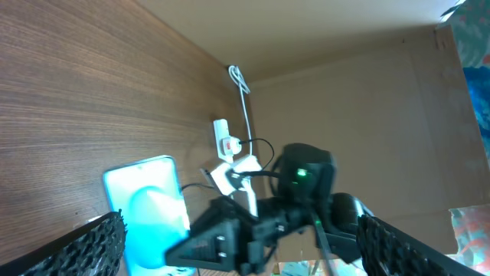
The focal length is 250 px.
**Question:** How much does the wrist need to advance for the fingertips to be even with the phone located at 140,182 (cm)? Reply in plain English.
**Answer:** In the gripper's forward direction, the gap from the tips to the phone located at 140,182 measures 14.2 cm.

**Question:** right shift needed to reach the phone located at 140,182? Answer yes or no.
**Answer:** No.

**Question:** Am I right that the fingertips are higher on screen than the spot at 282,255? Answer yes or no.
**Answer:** Yes.

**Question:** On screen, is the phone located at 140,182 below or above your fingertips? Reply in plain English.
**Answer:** The phone located at 140,182 appears above the fingertips in the picture.

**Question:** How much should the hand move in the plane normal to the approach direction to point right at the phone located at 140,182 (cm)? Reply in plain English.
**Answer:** Aligning the claw with the phone located at 140,182 in the gripper's own frame takes 11.0 cm to the left and 8.4 cm down.

